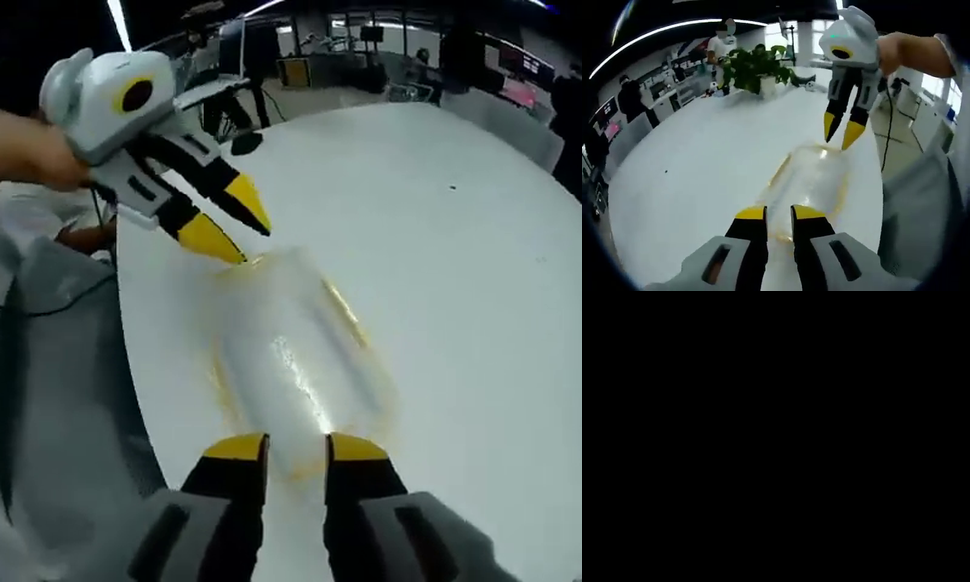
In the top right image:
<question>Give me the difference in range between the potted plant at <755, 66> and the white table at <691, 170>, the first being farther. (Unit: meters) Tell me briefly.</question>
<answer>My estimate is 0.19 metres.</answer>
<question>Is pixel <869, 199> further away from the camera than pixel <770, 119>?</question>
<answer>Nope.</answer>
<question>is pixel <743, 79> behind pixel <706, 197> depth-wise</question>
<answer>Yep.</answer>
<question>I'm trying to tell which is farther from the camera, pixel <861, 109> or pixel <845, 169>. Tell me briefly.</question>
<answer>Pixel <845, 169> is further.</answer>
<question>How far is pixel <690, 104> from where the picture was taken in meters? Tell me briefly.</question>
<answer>0.77 metres, roughly.</answer>
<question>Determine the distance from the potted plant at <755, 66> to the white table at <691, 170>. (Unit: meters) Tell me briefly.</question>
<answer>About 0.49 metres.</answer>
